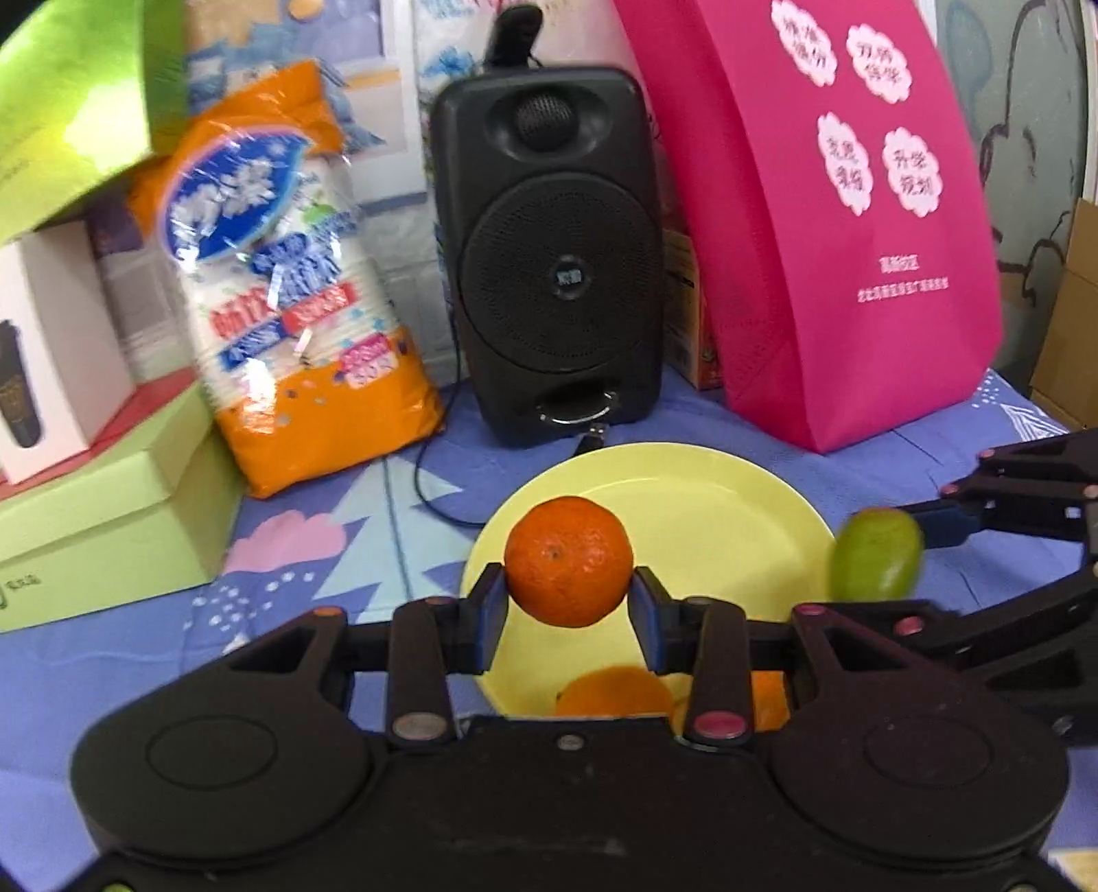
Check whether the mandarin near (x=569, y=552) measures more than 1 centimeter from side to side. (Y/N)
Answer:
Y
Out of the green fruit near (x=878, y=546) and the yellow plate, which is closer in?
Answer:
green fruit
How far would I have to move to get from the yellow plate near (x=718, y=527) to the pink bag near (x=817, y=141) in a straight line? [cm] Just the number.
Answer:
25.0
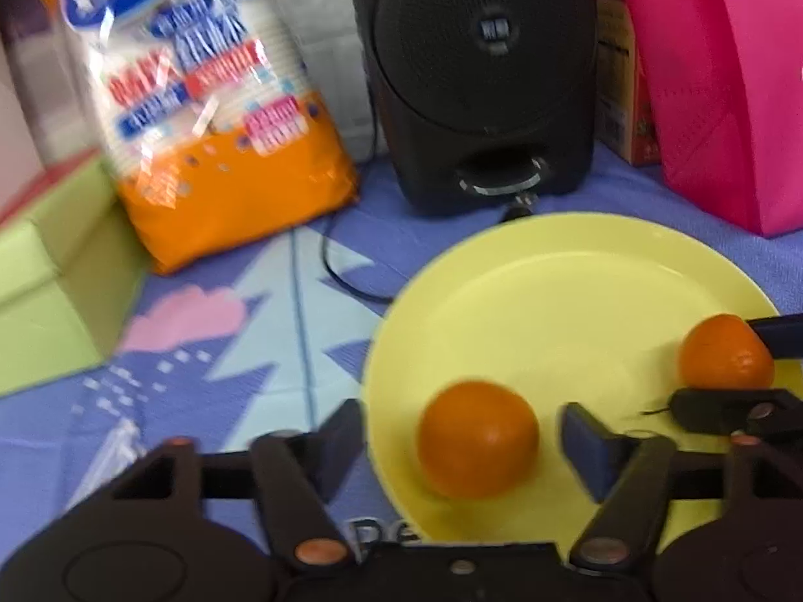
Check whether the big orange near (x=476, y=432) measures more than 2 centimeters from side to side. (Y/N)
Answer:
Y
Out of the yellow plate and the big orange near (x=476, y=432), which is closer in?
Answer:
big orange
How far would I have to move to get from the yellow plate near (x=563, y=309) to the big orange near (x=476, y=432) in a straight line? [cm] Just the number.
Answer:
9.8
